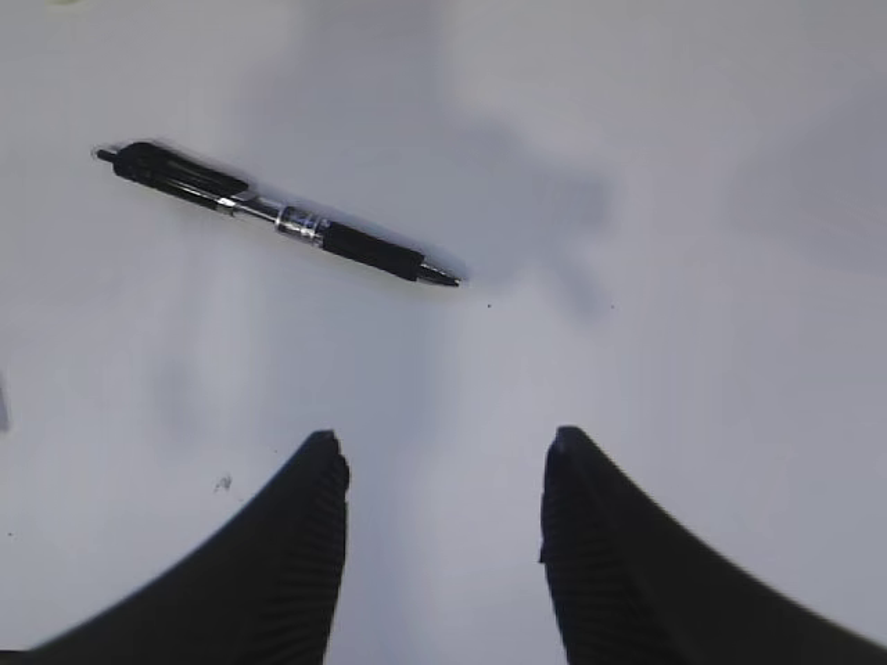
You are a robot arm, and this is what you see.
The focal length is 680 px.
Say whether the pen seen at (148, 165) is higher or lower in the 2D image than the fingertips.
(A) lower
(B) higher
B
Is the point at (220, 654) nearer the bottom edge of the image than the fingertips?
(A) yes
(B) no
A
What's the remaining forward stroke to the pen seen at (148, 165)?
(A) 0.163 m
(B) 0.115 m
A
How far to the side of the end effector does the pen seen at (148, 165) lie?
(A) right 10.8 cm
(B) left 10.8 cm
B
